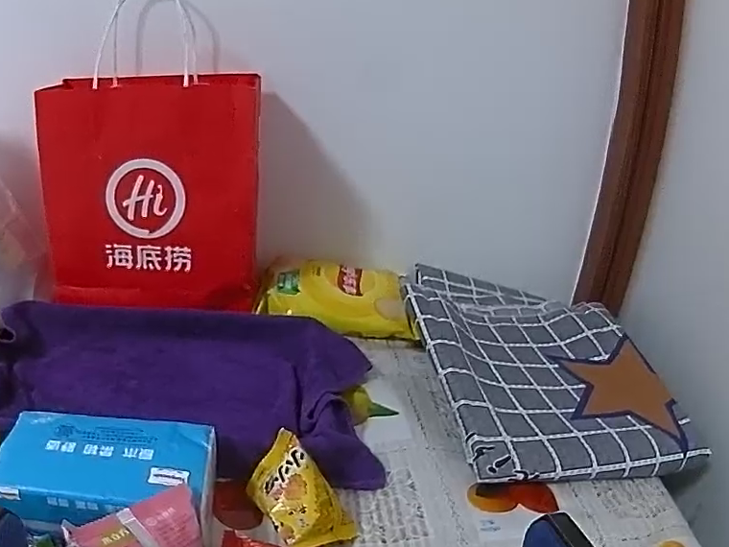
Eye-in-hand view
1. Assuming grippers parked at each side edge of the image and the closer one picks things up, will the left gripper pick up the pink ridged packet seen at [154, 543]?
Yes
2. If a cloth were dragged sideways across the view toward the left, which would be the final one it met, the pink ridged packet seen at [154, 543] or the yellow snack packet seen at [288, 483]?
The pink ridged packet
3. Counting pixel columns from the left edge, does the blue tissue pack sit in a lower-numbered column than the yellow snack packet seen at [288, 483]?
Yes
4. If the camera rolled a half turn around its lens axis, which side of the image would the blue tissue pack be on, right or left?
Right
